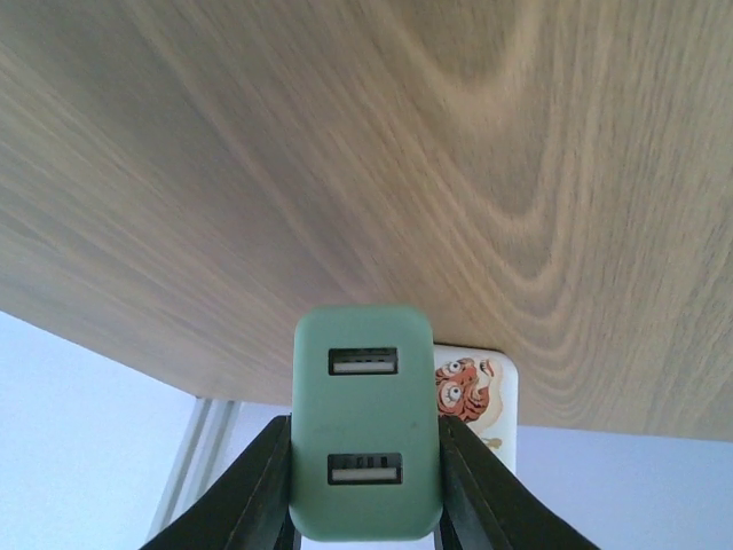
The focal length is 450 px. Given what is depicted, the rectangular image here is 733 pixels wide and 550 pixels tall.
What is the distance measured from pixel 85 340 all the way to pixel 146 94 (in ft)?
0.800

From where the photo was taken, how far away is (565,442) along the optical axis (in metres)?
0.279

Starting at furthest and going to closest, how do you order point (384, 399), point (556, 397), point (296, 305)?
point (556, 397) → point (296, 305) → point (384, 399)

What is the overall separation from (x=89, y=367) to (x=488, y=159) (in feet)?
1.076

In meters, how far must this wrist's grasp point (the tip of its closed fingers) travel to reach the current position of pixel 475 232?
0.055

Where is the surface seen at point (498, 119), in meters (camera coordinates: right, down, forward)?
(0.024, -0.029, 0.080)

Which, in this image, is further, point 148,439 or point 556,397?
point 148,439

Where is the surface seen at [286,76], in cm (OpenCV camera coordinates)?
(-1.4, -3.7, 8.0)

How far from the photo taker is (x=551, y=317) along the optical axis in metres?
0.142

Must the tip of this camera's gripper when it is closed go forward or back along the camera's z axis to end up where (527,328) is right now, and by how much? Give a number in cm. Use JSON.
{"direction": "forward", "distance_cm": 5.6}

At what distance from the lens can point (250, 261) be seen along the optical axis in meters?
0.146

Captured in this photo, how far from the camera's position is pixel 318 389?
0.080 metres

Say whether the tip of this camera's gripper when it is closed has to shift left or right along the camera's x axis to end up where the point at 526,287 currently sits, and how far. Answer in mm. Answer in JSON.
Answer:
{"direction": "right", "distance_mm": 45}

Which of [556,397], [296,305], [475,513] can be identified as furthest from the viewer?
[556,397]

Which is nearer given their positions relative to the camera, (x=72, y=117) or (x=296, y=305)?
(x=72, y=117)

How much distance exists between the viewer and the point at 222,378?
30.2 cm

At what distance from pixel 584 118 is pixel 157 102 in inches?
3.24

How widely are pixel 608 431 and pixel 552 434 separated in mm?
43

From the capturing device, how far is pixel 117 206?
0.429 ft

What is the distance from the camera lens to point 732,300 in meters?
0.115

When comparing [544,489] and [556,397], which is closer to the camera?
[556,397]

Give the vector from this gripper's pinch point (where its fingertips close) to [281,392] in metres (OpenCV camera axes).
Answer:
(-0.058, 0.042, 0.210)

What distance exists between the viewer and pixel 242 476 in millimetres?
65

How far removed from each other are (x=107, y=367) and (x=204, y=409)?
104 mm

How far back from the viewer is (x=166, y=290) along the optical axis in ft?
0.596

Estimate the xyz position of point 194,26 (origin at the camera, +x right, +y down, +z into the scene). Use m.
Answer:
(-0.029, -0.043, 0.075)

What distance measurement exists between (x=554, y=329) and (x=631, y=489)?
7.02 inches
